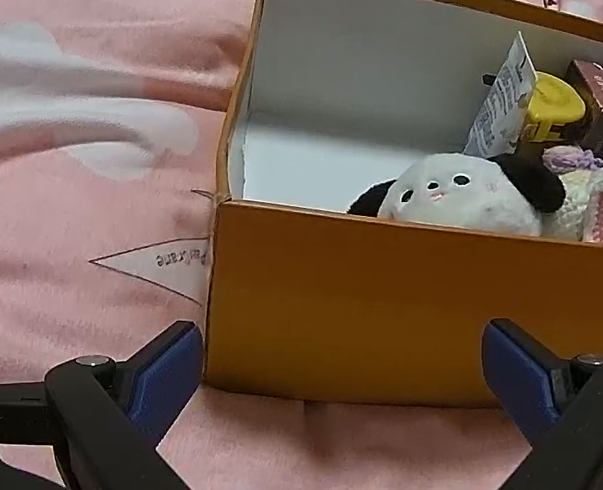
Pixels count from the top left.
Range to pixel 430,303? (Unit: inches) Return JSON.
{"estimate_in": 8.4}
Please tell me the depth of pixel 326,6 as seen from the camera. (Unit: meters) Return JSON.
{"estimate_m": 0.347}
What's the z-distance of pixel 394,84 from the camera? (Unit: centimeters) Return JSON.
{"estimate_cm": 38.8}
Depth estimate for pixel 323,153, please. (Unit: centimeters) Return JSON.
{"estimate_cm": 38.7}
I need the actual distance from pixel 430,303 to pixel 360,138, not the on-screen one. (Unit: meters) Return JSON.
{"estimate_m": 0.209}
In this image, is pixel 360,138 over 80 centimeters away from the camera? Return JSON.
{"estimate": false}
